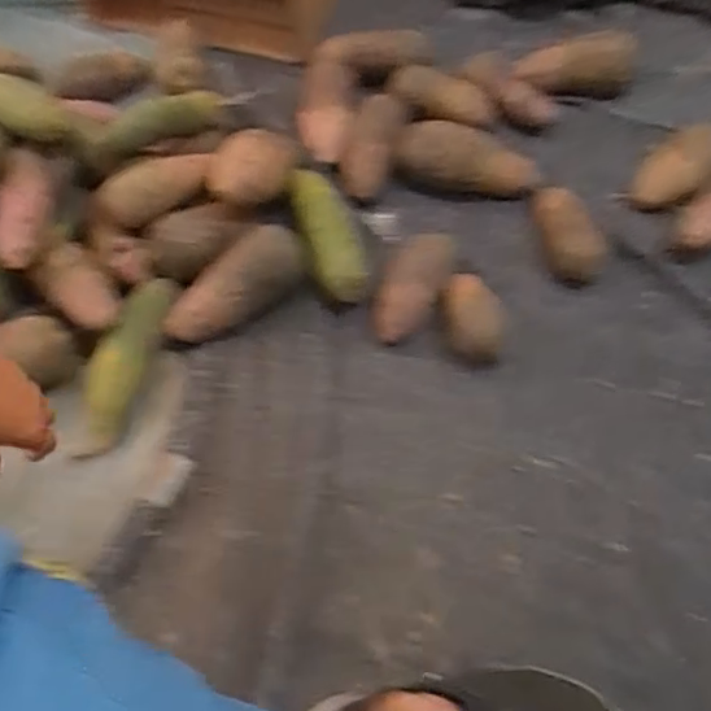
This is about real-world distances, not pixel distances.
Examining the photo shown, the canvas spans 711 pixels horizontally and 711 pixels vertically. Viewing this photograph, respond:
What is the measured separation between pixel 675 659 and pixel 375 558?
0.263 metres

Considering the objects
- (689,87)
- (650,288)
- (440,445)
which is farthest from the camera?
(689,87)

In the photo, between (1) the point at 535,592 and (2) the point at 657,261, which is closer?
(1) the point at 535,592

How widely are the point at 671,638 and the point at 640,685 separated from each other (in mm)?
48

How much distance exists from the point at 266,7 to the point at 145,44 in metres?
0.188

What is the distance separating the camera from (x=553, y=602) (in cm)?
63.7

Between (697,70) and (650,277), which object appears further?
(697,70)

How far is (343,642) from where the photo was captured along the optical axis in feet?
2.025

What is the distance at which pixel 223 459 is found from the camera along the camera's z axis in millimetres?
699

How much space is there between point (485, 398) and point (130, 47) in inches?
28.58

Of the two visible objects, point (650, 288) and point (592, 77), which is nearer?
point (650, 288)

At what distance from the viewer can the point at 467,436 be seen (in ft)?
2.374

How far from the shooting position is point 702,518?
0.685m

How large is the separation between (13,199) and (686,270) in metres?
0.734

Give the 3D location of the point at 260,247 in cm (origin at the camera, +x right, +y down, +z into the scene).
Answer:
(-10.4, -11.8, 78.9)

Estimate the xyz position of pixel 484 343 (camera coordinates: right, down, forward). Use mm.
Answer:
(138, -13, 771)

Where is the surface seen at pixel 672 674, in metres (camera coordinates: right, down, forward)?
(0.262, 0.264, 0.597)

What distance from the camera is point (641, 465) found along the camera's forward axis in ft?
2.350

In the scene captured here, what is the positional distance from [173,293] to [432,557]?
0.406m

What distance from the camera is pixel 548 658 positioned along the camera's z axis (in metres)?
0.614

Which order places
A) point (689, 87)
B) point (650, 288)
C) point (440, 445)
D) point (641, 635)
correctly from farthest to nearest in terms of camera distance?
point (689, 87) > point (650, 288) > point (440, 445) > point (641, 635)

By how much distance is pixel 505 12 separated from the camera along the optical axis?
3.724ft

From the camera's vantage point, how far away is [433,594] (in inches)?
25.17
